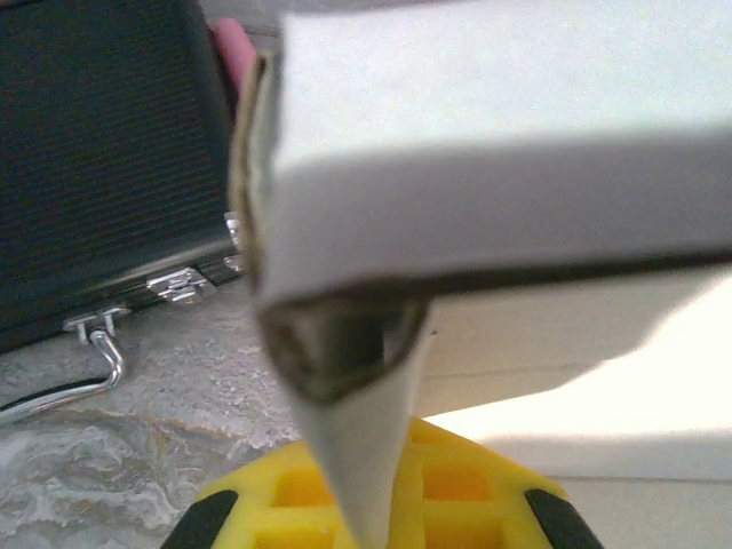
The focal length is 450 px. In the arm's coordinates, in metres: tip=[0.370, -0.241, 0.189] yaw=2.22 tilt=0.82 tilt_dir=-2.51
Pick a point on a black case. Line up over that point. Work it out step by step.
Black case: pixel (116, 109)
Where the gripper would land: (374, 446)
Offset right in the picture ≈ -0.140 m
Offset up in the picture ≈ 0.171 m
Picture right, in the arm's axes = (cos(yaw), sin(yaw)) = (cos(2.22), sin(2.22)) = (-0.605, 0.797)
Picture up, in the arm's axes = (-sin(yaw), cos(yaw)) = (-0.797, -0.605)
Move = offset right × picture right + offset up × picture up = -0.140 × (-0.605, 0.797) + 0.171 × (-0.797, -0.605) = (-0.052, -0.215) m
Target = tip + move = (0.370, -0.241) + (-0.052, -0.215) = (0.318, -0.456) m
Distance to move = √((-0.052)² + (-0.215)²) = 0.221 m
Lined up already (within 0.02 m)? 0.221 ≥ 0.02, so no
